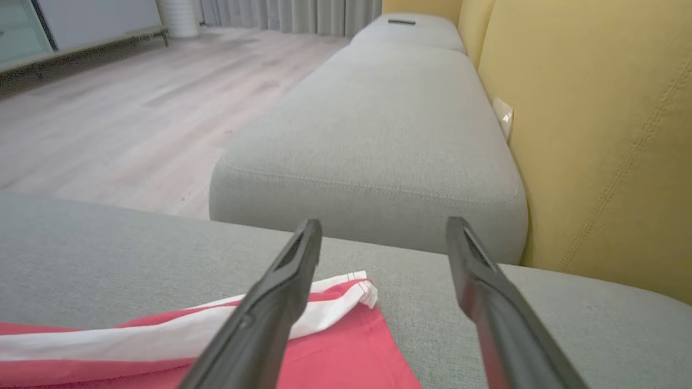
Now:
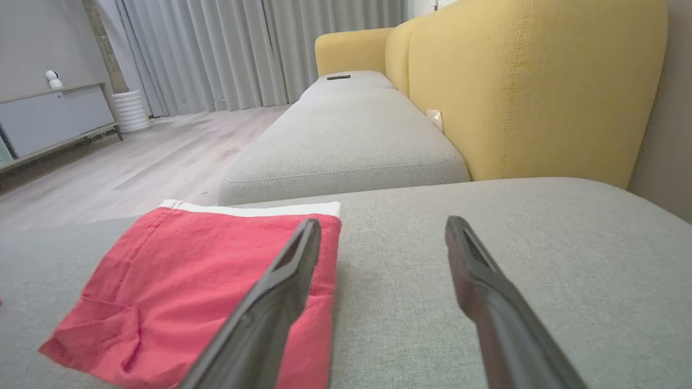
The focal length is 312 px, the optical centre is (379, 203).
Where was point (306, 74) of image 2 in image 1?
[369, 5]
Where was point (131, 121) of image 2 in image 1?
[180, 26]
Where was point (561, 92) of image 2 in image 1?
out of view
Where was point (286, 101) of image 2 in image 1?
[342, 32]
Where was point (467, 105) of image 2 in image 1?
[555, 129]
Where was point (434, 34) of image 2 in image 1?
[534, 2]
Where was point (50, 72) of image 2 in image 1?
out of view
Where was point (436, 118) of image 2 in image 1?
[505, 120]
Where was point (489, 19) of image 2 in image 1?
[637, 18]
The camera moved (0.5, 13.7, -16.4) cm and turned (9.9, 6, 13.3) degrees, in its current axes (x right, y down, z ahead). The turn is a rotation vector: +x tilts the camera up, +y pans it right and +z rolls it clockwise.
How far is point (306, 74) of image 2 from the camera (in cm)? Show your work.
Same point in image 1: (369, 5)
Lens distortion: small
Corrected for the turn = (369, 5) rotated by (-9.9, -6, -13.3) degrees = (302, 81)
Disparity in y = 81 - 74 = 7 px, too small to triangulate
Depth by eye ≈ 352.0 cm
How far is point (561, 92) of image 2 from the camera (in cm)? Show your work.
Same point in image 1: out of view, so can't triangulate
Depth by eye ≈ 53.2 cm
